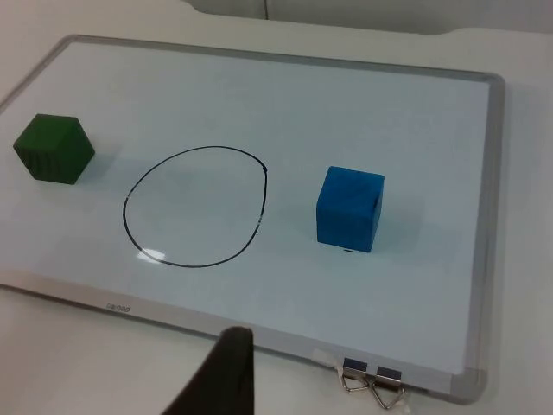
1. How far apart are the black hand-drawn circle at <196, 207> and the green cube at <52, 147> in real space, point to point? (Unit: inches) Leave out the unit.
5.9
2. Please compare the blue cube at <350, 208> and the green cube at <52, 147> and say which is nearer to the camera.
blue cube
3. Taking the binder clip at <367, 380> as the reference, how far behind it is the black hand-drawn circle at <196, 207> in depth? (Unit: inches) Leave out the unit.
4.9
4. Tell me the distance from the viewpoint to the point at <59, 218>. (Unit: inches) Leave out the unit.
20.4
